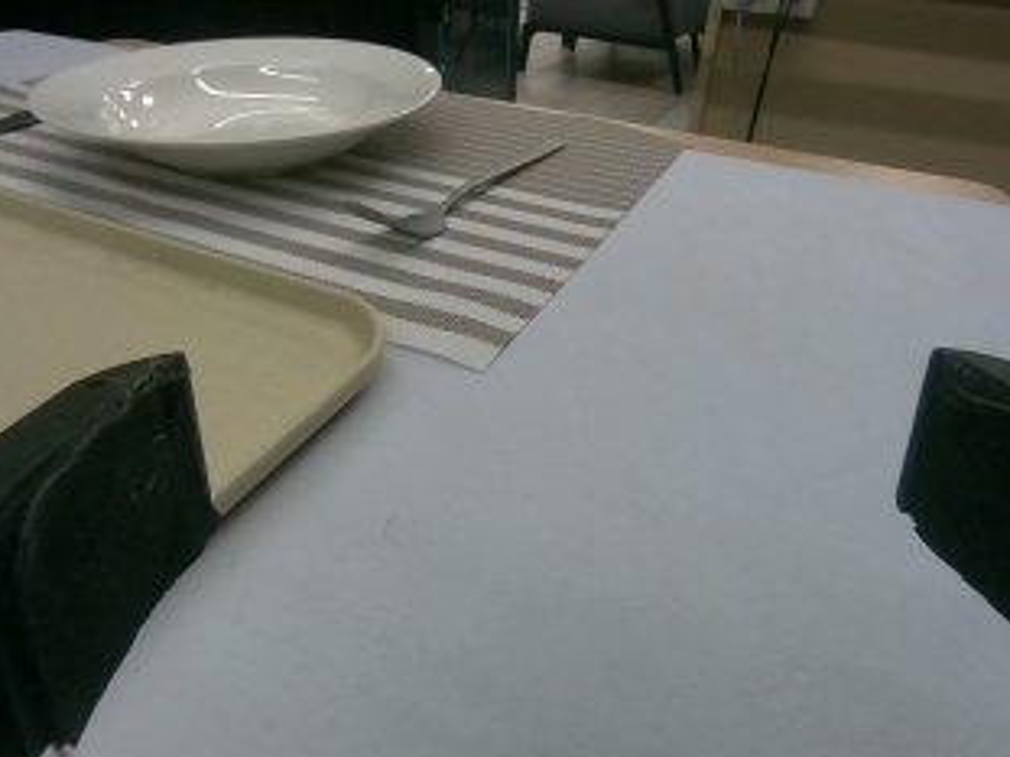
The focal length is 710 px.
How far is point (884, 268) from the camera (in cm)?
30.6
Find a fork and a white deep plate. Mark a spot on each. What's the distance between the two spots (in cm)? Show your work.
Fork: pixel (423, 222), depth ≈ 32.8 cm
White deep plate: pixel (241, 105), depth ≈ 43.8 cm
Gap in the image plane ≈ 16.1 cm
Depth gap = 43.8 - 32.8 = 11.0 cm
Straight-line distance = √(gap in the image plane² + depth gap²) = √(16.1² + 11.0²) = 19.5 cm
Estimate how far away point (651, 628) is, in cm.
16.1
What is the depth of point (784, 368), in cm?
24.4
